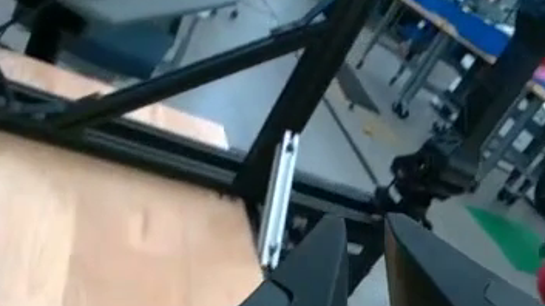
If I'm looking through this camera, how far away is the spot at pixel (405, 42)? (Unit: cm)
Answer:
533.3 cm
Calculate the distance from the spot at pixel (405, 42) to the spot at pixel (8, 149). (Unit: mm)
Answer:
5268 mm
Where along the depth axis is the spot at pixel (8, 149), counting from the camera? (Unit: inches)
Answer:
19.4 in
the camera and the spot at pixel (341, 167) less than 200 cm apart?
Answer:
no
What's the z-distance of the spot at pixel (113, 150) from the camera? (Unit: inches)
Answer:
21.6 in
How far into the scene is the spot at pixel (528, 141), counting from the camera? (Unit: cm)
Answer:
413.1 cm
